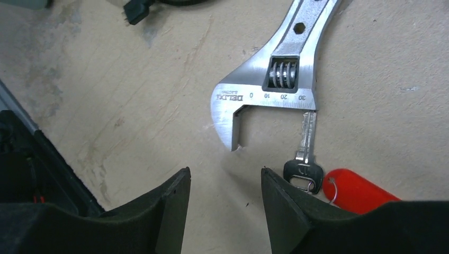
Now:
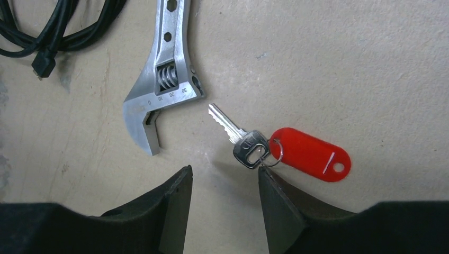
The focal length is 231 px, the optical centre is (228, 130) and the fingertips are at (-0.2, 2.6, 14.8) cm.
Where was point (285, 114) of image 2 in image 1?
[409, 164]
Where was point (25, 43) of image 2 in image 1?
out of view
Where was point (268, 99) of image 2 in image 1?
[393, 140]
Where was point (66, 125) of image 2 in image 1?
[135, 80]
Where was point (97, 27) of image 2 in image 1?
out of view
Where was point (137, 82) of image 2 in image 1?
[242, 67]
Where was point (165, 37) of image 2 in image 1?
[295, 28]
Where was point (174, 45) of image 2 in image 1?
[306, 41]
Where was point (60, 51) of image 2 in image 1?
[157, 1]
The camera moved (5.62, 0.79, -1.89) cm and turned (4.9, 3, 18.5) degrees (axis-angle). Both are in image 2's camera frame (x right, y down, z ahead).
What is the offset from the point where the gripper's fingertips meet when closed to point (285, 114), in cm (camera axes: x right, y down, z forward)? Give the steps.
Match in image 1: (409, 164)
Lens distortion: small
Without the rotation = (409, 164) rotated by (-4.9, -3, -18.5) degrees = (396, 127)
Shift in x = 396 − 285 = 111 px
Pixels from centre = 396 − 228 = 168 px
Depth = (focal length × move right − pixels from centre × move ahead) ÷ shift = (231 × 5.62 − 168 × (-1.89)) ÷ 111 = (1298.22 − (-317.52)) ÷ 111 = 1615.74 ÷ 111 = 14.6 cm
Right of the camera = (x − centre x) × depth ÷ focal length = (285 − 228) × 14.6 ÷ 231 = 3.6 cm
Down from the camera = (y − centre y) × depth ÷ focal length = (114 − 130) × 14.6 ÷ 231 = -1.0 cm
From the fingertips = (right, down, depth) − fingertips = (3.6, -1.0, 14.6) − (-0.2, 2.6, 14.8) = (3.8, -3.6, -0.2) cm
Is that point where the fingertips would close? no
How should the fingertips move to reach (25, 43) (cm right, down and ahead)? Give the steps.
Match in image 1: out of view, so can't triangulate
Depth ≈ 21.4 cm
Right of the camera ≈ -19.1 cm
Down from the camera ≈ -8.2 cm
From the fingertips = (right, down, depth) − fingertips = (-19.1, -8.2, 21.4) − (-0.2, 2.6, 14.8) = (-18.9, -10.8, 6.6) cm
Is that point where the fingertips would close? no
